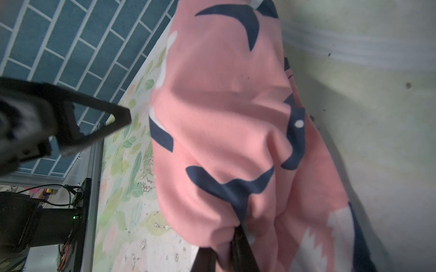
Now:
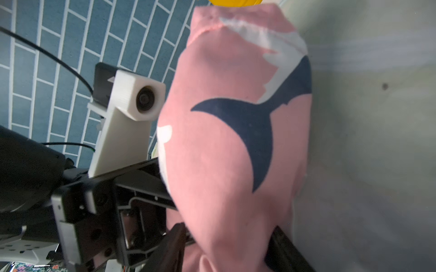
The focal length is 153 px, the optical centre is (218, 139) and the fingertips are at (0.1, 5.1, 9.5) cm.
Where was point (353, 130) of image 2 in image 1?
[375, 120]
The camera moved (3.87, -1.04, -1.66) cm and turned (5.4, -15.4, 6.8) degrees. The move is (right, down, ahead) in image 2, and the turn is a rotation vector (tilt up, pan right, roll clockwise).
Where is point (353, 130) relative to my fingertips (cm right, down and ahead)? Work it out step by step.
In image 1: (375, 120)
Lens distortion: small
With the camera's turn undone = (375, 120) rotated by (-5.4, 15.4, -6.8) degrees = (486, 100)
Disparity in x = 486 − 353 = 133 px
Pixels from centre = 486 − 218 = 268 px
Depth = (focal length × move right − pixels from centre × move ahead) / disparity = (153 × 3.87 − 268 × (-1.66)) / 133 = (592.11 − (-444.88)) / 133 = 1036.99 / 133 = 7.8 cm
Right of the camera = (x − centre x) × depth / focal length = (353 − 218) × 7.8 / 153 = 6.9 cm
Down from the camera = (y − centre y) × depth / focal length = (130 − 139) × 7.8 / 153 = -0.5 cm
From the fingertips = (right, down, depth) − fingertips = (6.9, -0.5, 7.8) − (0.1, 5.1, 9.5) = (6.8, -5.6, -1.7) cm
Would the fingertips close on that exact spot? no
